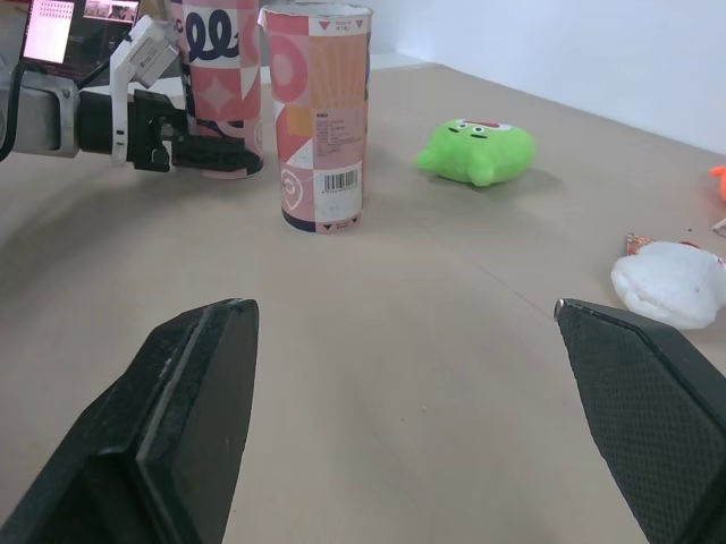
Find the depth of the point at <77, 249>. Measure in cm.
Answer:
The range from the camera to the point at <77, 249> is 30.6 cm.
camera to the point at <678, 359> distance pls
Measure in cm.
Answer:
The point at <678, 359> is at a depth of 6.7 cm.
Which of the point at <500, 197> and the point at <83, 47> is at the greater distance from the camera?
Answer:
Between the point at <83, 47> and the point at <500, 197>, the one that lies farther from the camera is the point at <83, 47>.
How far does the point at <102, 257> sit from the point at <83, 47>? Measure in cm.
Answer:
Measured in 3D, the distance from the point at <83, 47> to the point at <102, 257> is 78.6 cm.
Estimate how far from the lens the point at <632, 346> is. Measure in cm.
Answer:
The point at <632, 346> has a depth from the camera of 7.4 cm.
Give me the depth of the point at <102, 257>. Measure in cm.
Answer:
The distance from the camera to the point at <102, 257> is 29.9 cm.
